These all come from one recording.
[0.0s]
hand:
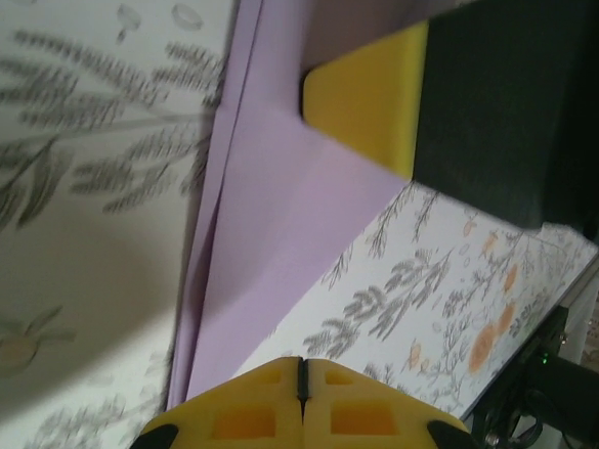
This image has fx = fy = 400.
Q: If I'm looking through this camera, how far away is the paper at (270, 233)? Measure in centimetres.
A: 12.3
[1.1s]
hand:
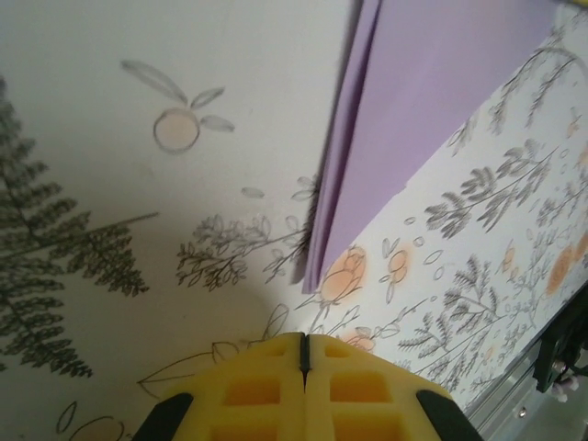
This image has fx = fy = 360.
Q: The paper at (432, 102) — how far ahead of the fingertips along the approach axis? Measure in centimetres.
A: 4.5
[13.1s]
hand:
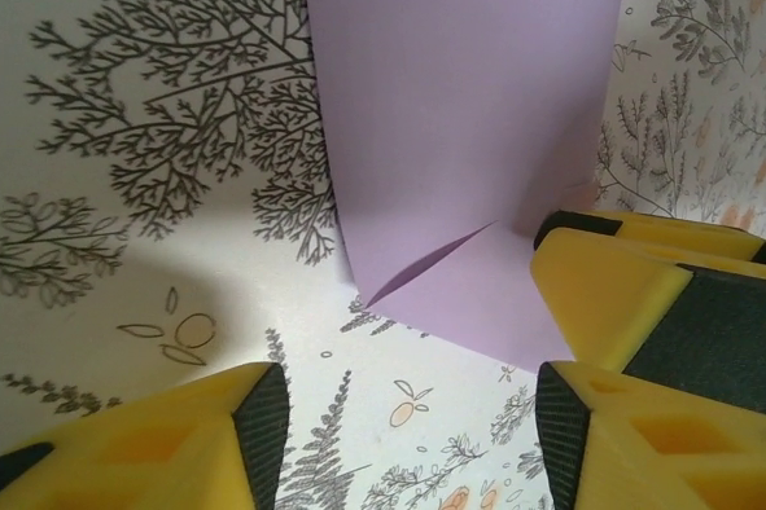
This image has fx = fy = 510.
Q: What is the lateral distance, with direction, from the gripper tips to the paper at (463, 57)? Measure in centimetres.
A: right: 1.2
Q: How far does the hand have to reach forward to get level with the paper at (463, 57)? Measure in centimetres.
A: 5.1
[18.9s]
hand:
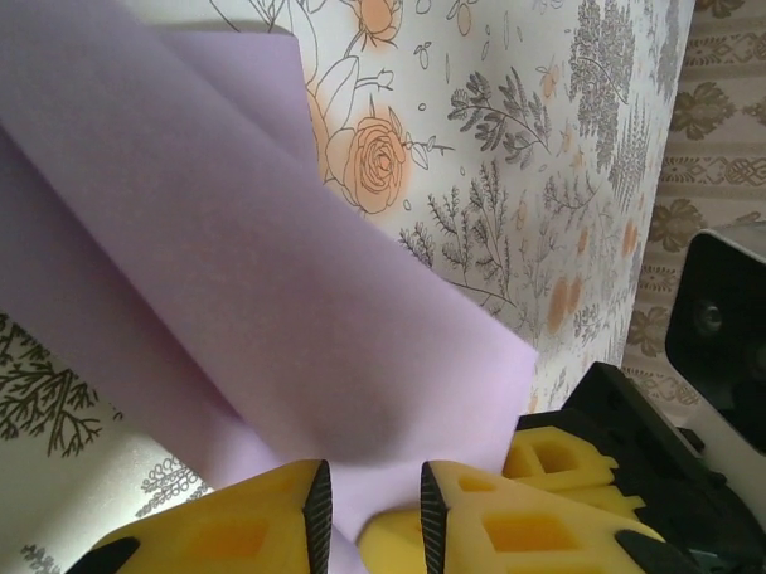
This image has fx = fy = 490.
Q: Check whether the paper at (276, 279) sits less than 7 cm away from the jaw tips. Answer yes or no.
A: yes
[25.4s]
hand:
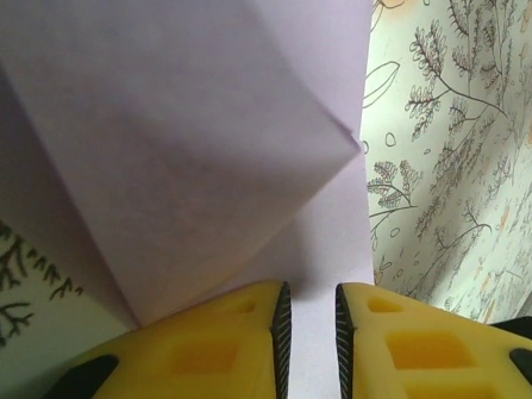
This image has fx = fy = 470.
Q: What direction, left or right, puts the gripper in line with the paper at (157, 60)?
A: left
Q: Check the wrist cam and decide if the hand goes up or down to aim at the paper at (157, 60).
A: up
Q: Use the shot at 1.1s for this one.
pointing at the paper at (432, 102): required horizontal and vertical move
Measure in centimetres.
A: right: 4.0, up: 5.7
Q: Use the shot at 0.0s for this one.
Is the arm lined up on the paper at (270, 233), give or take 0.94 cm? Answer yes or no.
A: no
